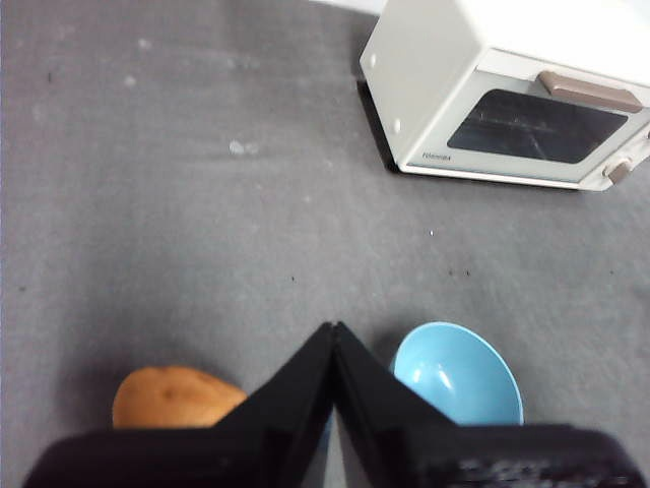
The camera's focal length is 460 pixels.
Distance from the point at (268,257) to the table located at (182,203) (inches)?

about 3.8 inches

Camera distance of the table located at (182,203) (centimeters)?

about 44.4 centimeters

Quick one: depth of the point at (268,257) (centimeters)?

about 44.5 centimeters

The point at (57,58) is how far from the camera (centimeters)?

about 48.5 centimeters

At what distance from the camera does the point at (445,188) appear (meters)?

about 0.600 meters

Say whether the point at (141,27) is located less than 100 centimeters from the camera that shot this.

yes

